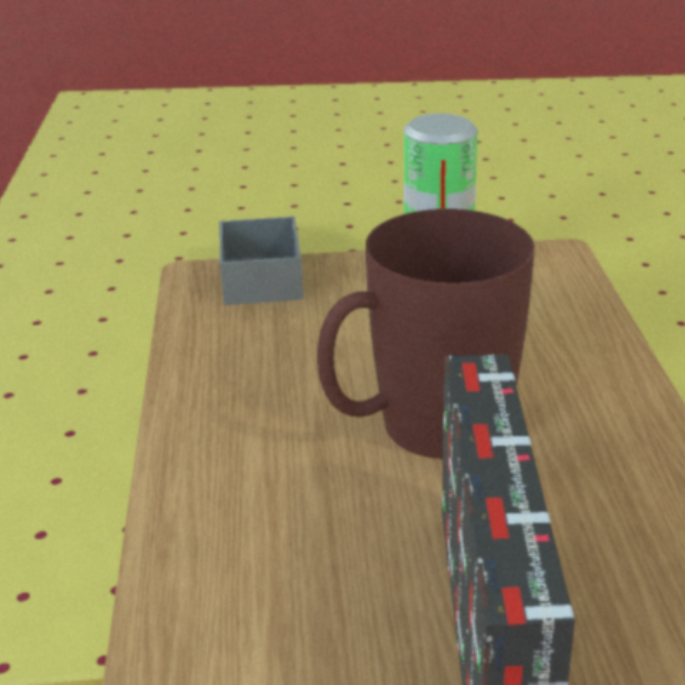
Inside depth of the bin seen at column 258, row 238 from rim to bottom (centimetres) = 3.3
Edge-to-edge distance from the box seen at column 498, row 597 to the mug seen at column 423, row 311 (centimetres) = 4.3
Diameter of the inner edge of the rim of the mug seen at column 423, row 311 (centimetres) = 9.5
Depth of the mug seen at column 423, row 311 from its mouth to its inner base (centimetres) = 12.4
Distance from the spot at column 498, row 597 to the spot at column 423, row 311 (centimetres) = 21.9
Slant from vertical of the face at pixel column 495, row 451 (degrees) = 90
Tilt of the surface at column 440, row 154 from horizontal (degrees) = 90
